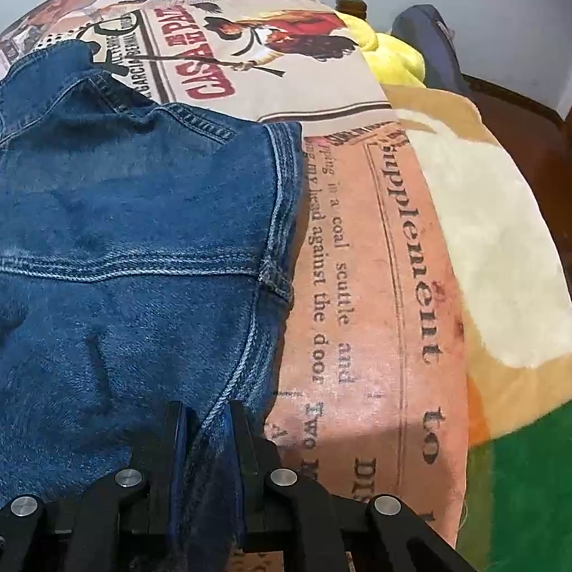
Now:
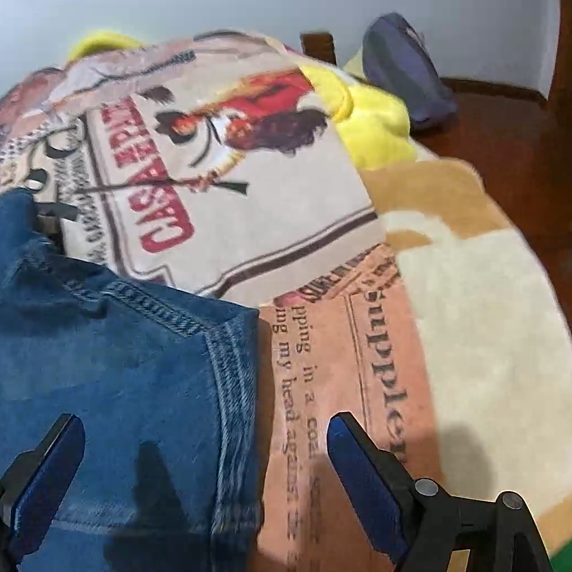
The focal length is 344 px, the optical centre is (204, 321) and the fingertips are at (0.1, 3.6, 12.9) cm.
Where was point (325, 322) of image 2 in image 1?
[346, 158]
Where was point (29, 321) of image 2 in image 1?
[70, 138]
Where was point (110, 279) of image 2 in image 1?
[158, 108]
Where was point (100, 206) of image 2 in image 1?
[148, 69]
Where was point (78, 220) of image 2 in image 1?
[127, 75]
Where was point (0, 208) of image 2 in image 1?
[55, 51]
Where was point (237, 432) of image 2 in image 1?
[289, 195]
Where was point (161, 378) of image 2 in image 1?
[215, 161]
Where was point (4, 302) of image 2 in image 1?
[50, 120]
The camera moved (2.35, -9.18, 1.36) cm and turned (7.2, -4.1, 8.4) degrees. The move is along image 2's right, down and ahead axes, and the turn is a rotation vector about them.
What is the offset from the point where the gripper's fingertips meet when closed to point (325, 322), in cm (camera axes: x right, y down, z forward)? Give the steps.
Same point in image 1: (346, 158)
Lens distortion: too large to triangulate
Depth by eye ≈ 17.6 cm
Right of the camera ≈ 6.4 cm
Down from the camera ≈ 0.1 cm
From the fingertips = (right, down, depth) - fingertips = (6.4, 0.1, 17.6) - (0.1, 3.6, 12.9) = (6.3, -3.5, 4.7) cm
Between the fingers? no
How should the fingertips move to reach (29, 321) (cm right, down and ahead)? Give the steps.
Same point in image 1: (70, 138)
Lens distortion: too large to triangulate
Depth by eye ≈ 21.4 cm
Right of the camera ≈ -12.1 cm
Down from the camera ≈ 0.0 cm
From the fingertips = (right, down, depth) - fingertips = (-12.1, 0.0, 21.4) - (0.1, 3.6, 12.9) = (-12.2, -3.6, 8.5) cm
Between the fingers? no
